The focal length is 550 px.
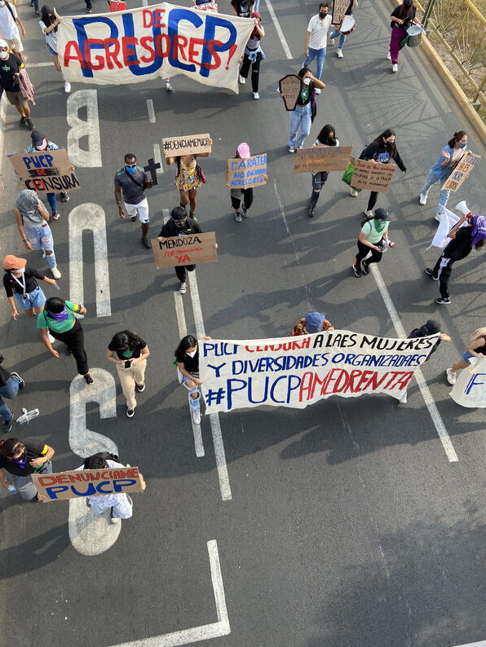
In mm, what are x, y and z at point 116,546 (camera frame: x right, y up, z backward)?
(-1573, -2767, -6793)

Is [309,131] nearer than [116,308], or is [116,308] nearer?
[116,308]

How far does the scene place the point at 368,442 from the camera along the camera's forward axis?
774cm

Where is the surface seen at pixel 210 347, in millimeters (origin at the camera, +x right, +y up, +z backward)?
(-383, -286, -6496)

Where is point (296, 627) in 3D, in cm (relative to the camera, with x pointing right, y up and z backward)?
(61, -349, -631)

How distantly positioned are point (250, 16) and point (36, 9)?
5890 mm

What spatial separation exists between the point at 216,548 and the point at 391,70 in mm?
11982

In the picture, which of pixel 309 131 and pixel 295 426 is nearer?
pixel 295 426

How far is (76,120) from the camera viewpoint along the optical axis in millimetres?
11968

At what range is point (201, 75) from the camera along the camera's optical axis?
11.9 metres

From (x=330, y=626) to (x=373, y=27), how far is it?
47.4ft

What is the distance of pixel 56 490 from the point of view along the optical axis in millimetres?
6258

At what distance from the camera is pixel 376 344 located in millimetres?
6853

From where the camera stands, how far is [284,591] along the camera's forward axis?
21.4 feet

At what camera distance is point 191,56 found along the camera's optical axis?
11528 millimetres

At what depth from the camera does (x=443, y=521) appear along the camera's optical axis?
23.3 ft

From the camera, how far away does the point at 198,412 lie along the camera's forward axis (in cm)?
772

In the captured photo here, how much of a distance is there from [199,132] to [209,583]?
29.3 feet

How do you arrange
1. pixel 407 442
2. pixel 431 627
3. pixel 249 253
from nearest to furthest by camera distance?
1. pixel 431 627
2. pixel 407 442
3. pixel 249 253

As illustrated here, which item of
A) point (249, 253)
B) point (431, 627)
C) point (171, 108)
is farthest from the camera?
point (171, 108)

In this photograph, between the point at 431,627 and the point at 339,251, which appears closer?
the point at 431,627

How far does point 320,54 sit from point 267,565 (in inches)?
420

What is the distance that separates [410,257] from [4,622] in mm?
8345
